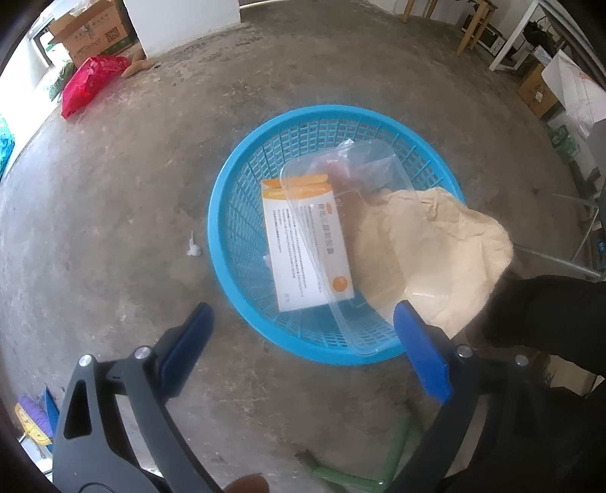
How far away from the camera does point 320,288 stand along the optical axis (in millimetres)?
205

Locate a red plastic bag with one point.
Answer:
(89, 80)

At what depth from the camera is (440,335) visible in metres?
0.075

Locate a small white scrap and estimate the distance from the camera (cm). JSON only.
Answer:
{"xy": [194, 248], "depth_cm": 39.2}

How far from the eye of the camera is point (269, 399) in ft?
1.121

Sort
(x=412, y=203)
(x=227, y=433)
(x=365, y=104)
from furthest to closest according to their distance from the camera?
(x=365, y=104)
(x=227, y=433)
(x=412, y=203)

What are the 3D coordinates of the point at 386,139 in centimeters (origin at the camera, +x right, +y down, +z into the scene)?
(9.4, -11.9, 24.1)

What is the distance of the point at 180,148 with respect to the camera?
0.440m

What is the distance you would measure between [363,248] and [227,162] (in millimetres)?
156

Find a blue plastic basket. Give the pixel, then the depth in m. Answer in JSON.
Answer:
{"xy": [242, 212], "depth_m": 0.218}

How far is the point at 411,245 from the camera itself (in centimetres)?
21.4

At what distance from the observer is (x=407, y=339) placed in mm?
91

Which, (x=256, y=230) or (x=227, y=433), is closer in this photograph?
(x=256, y=230)

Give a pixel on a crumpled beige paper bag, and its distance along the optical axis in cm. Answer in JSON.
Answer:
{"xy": [447, 250], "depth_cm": 19.7}

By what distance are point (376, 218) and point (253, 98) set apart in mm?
458

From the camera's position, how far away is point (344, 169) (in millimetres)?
231

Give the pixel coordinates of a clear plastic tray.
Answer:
[363,179]

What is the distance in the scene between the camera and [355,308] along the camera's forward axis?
0.218 meters

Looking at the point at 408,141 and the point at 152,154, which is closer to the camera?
the point at 408,141

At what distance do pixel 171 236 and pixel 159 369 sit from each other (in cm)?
40.1

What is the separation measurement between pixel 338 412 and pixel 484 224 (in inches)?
15.21

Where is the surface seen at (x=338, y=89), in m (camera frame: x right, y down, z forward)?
(0.087, -0.397, 0.511)
